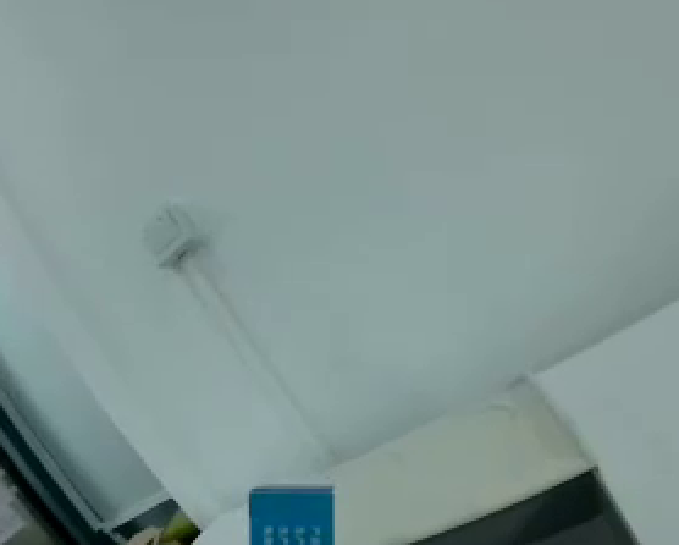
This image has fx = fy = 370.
The distance separating the surface at (399, 321) and the surface at (377, 458) is roughly 11.7 in.
In the depth comparison of the surface at (377, 458) and the surface at (428, 336), the closer one is the surface at (377, 458).
Between the surface at (15, 509) and the surface at (399, 321), the greater distance from the camera belongs to the surface at (15, 509).
As the crow flies, the surface at (599, 311) to the surface at (269, 265) is 21.6 in.
Measured from the camera, the surface at (269, 265) is 24.7 in away.
